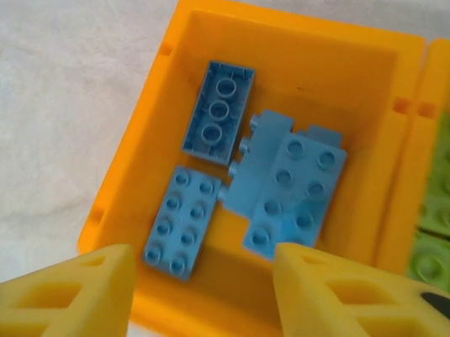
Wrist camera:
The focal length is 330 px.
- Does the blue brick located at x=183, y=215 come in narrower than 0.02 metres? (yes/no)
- No.
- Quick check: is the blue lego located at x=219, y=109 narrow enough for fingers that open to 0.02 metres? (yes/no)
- No.
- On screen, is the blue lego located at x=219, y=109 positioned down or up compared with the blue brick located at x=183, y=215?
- Up.
